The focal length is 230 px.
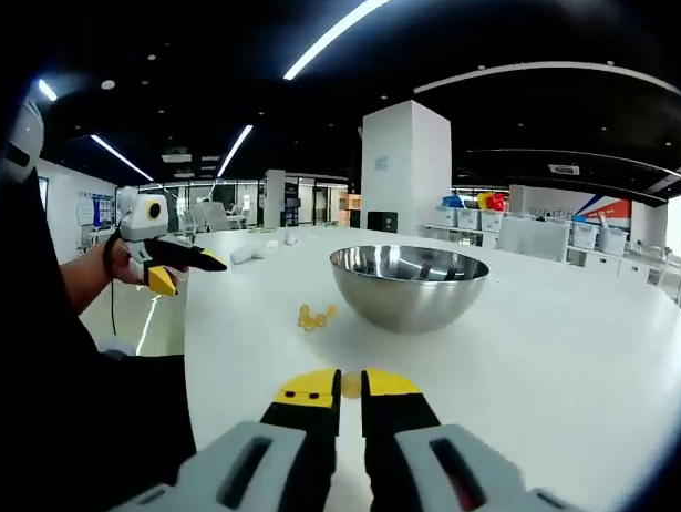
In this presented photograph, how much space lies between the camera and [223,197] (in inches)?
247.90

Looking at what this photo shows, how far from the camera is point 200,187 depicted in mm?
5942

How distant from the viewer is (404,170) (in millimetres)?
2969

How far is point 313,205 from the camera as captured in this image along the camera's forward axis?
628.8 cm

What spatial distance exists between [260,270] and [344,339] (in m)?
0.366

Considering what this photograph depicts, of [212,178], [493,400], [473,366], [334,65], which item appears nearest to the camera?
[493,400]

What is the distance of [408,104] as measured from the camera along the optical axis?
107.55 inches

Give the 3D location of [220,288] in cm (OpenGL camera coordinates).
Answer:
(-24.1, -6.5, -42.4)

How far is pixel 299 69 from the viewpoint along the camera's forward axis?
2058mm

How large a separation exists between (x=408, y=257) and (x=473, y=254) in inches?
25.26

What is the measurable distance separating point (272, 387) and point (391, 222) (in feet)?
9.997

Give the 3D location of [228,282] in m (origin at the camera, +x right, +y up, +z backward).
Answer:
(-0.245, -0.056, -0.467)

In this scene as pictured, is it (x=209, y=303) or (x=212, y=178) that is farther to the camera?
(x=212, y=178)

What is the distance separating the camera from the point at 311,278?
511 millimetres

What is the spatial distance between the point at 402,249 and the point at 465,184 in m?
7.020

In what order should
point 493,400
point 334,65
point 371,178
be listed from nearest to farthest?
1. point 493,400
2. point 334,65
3. point 371,178

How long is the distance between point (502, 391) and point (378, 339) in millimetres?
156

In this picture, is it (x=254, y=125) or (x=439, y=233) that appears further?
(x=254, y=125)

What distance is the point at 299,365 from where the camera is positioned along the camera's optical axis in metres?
0.214

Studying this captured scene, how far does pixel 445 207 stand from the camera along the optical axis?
2.644 metres

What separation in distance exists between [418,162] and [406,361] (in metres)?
3.169

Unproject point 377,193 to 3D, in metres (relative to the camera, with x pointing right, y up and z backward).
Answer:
(0.548, 0.949, -3.420)

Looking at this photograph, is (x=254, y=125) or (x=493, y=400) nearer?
(x=493, y=400)
